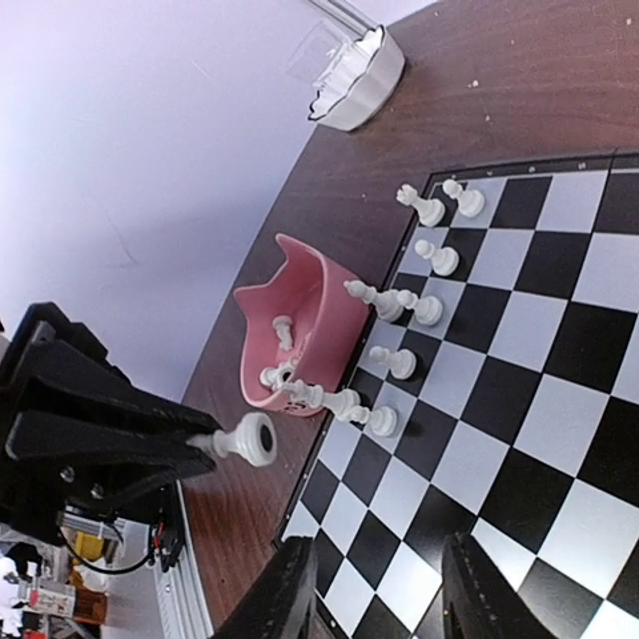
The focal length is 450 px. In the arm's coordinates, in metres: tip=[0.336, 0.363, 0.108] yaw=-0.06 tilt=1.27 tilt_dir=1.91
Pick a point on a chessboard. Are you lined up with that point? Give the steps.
Chessboard: pixel (594, 420)
Spot straight below the gripper: (558, 561)
Gap right in the picture: about 0.024 m
Gap up in the picture: about 0.046 m
Picture right, in the arm's axes = (cos(yaw), sin(yaw)) = (cos(-0.06), sin(-0.06)) = (0.998, -0.060)
Picture up, in the arm's axes = (-sin(yaw), cos(yaw)) = (0.060, 0.998)
Move = gap right * picture right + gap up * picture up = 0.024 * (0.998, -0.060) + 0.046 * (0.060, 0.998) = (0.027, 0.044) m
Target = tip + move = (0.336, 0.363) + (0.027, 0.044) = (0.363, 0.407) m
Distance to move = sqrt(0.027^2 + 0.044^2) = 0.052 m
Lined up (within 0.02 m)? 0.052 >= 0.02, so no
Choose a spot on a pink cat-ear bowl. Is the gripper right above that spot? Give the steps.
Pink cat-ear bowl: pixel (306, 292)
Spot straight below the gripper: (558, 561)
Gap right in the picture: about -0.182 m
Gap up in the picture: about 0.243 m
Picture right, in the arm's axes = (cos(yaw), sin(yaw)) = (cos(-0.06), sin(-0.06)) = (0.998, -0.060)
Picture up, in the arm's axes = (-sin(yaw), cos(yaw)) = (0.060, 0.998)
Move = gap right * picture right + gap up * picture up = -0.182 * (0.998, -0.060) + 0.243 * (0.060, 0.998) = (-0.167, 0.253) m
Target = tip + move = (0.336, 0.363) + (-0.167, 0.253) = (0.169, 0.616) m
Distance to move = sqrt((-0.167)^2 + 0.253^2) = 0.303 m
Lined up (within 0.02 m)? 0.303 >= 0.02, so no
